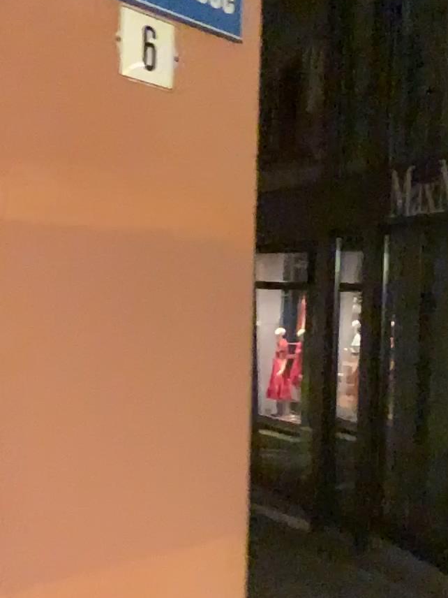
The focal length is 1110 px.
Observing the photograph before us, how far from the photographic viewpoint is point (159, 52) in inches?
104

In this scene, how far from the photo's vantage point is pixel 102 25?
96.5 inches

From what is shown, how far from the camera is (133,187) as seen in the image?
8.50ft

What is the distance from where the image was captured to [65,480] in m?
2.44

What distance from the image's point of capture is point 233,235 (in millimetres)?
2962

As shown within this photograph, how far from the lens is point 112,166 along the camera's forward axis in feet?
8.27

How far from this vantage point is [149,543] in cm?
269

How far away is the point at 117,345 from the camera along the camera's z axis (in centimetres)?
257

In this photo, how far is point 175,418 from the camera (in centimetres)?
278
